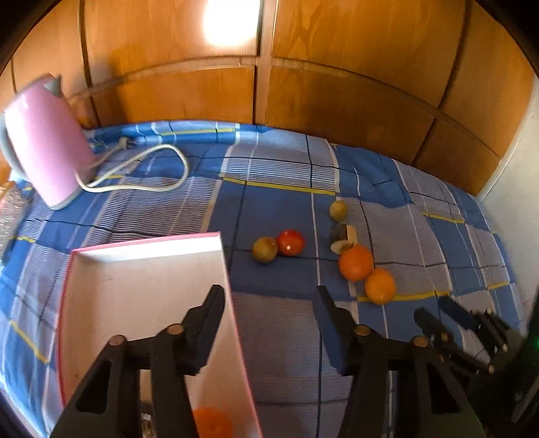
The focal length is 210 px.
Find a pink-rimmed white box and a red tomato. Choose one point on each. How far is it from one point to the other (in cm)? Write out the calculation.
Pink-rimmed white box: pixel (133, 288), depth ≈ 17.7 cm
Red tomato: pixel (290, 242), depth ≈ 21.7 cm
Offset across the image ≈ 17.0 cm
Depth offset = 21.7 − 17.7 = 4.0 cm
Straight-line distance = √(offset across the image² + depth offset²) = √(17.0² + 4.0²) = 17.5 cm
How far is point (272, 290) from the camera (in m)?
0.201
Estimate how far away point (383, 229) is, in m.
0.263
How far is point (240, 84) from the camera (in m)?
0.297
